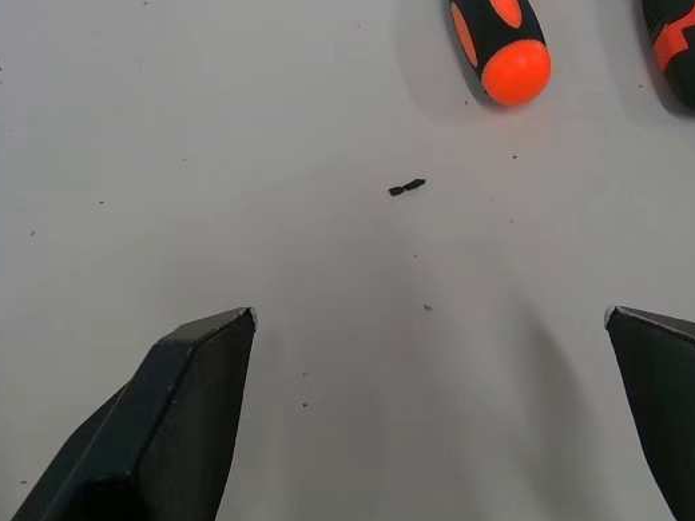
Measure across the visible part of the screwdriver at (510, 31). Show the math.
True size ≈ 2.3 cm
Edges: (463, 47), (538, 22)
Size in the image = √((538 - 463)² + (47 - 22)²) = 79 px
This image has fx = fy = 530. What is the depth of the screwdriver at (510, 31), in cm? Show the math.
Depth = focal length · true size / size in the image = 530 · 2.3 / 79 = 15.4 cm
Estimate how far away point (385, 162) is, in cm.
15.7
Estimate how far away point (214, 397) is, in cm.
8.0
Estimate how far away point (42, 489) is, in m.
0.058
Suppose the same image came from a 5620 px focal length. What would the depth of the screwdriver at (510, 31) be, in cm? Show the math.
Depth = focal length · true size / size in the image = 5620 · 2.3 / 79 = 163.6 cm
